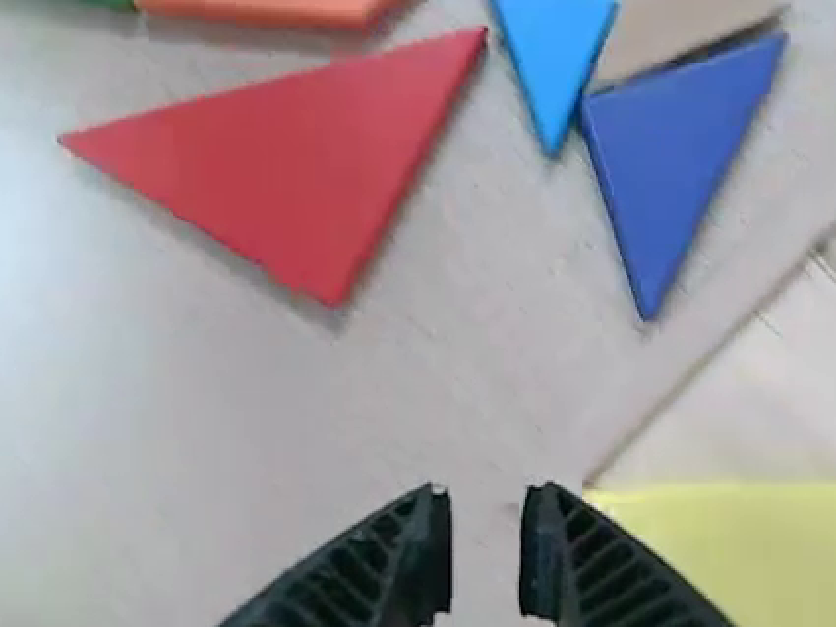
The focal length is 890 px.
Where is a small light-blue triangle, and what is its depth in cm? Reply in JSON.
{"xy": [545, 26], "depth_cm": 19.5}
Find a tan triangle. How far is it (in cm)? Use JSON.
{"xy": [687, 6], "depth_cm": 19.6}
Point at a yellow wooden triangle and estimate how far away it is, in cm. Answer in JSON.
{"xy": [776, 586], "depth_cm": 20.0}
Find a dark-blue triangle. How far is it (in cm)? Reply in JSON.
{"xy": [677, 154], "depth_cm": 19.7}
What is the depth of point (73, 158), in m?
0.201
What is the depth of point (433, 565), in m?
0.124
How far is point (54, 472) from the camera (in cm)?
20.6
